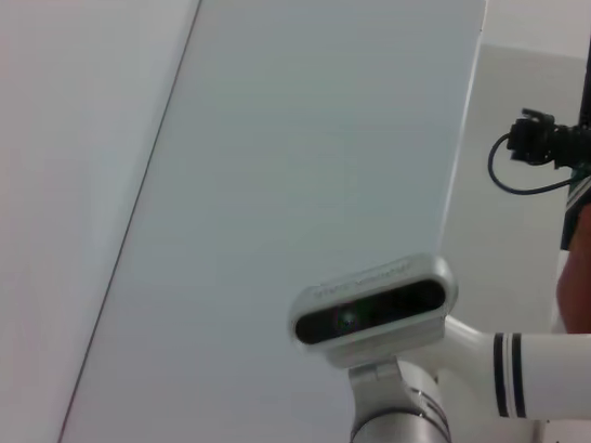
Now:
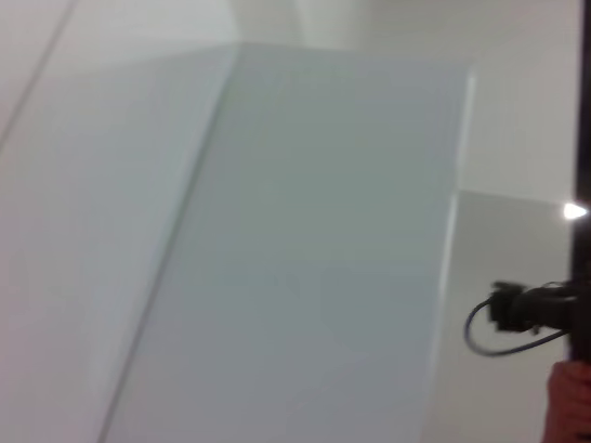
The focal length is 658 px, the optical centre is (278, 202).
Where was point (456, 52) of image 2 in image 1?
out of view
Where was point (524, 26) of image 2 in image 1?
out of view
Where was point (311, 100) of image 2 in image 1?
out of view
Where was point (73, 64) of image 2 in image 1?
out of view
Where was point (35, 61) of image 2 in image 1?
out of view
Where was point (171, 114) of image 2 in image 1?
out of view
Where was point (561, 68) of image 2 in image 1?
out of view
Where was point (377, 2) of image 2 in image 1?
out of view
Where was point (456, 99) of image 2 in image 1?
out of view
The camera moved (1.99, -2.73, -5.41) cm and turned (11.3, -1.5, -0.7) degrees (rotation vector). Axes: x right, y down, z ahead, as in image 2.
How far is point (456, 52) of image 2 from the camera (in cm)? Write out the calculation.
In image 1: out of view, so can't triangulate
Depth ≈ 162.3 cm
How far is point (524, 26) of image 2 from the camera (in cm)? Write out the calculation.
In image 1: out of view, so can't triangulate
Depth ≈ 164.4 cm
